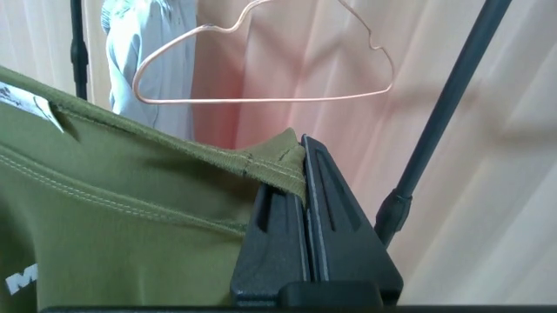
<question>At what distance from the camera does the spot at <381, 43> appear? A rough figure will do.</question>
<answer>Seen from the camera, the spot at <381, 43> lies at a depth of 43 centimeters.</answer>
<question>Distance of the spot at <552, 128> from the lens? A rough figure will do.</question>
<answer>The spot at <552, 128> lies at roughly 40 centimeters from the camera.</answer>
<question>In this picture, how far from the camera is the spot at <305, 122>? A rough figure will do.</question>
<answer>Measured from the camera, the spot at <305, 122> is 54 centimeters away.</answer>
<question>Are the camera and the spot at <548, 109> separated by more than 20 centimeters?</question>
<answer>Yep</answer>
